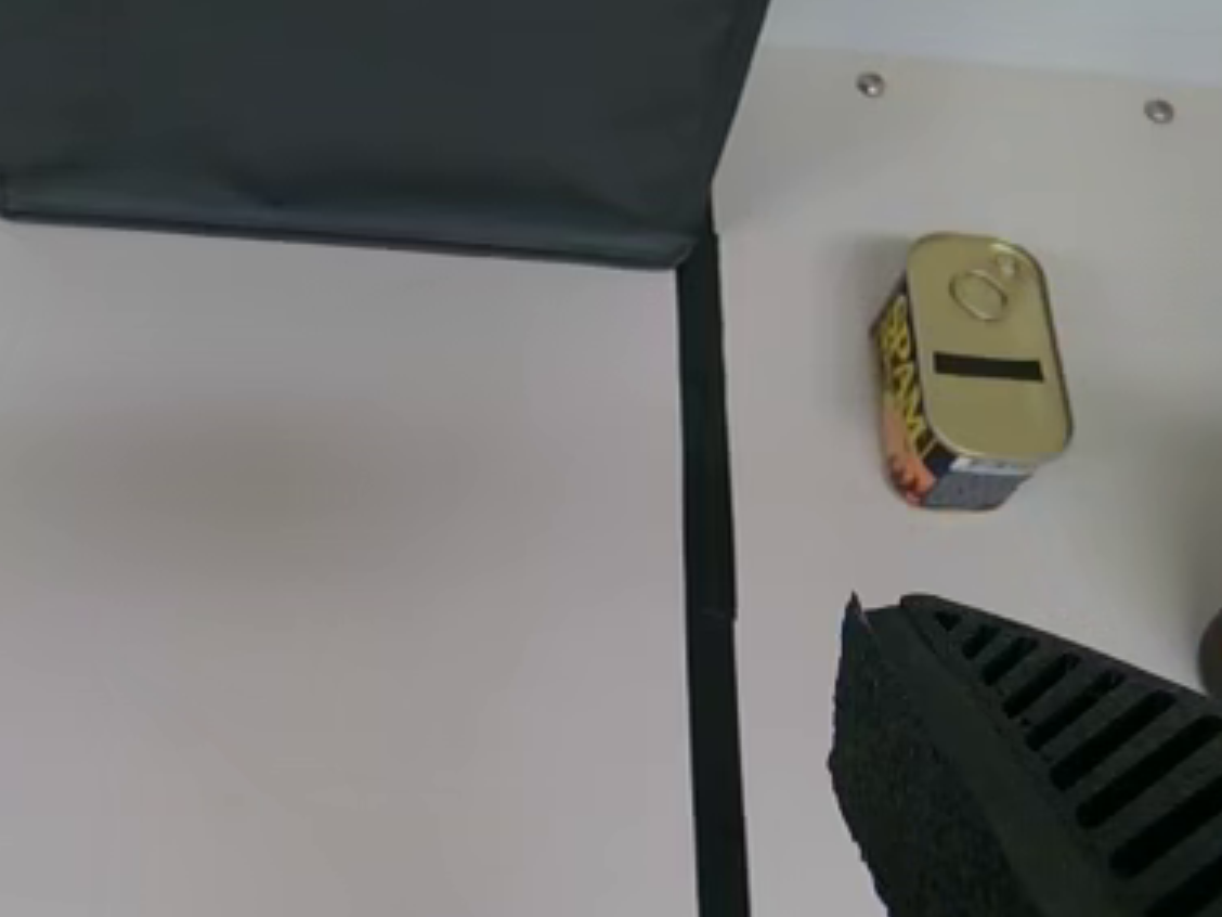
If a pan meant to centre the tin @ (x=963, y=336) went the wrong way, which edge of the view would the tin @ (x=963, y=336) drift toward, right or left? right
To tow the tin @ (x=963, y=336) further from the centre of the photo, which side of it should the rope be tied to, right or left? right
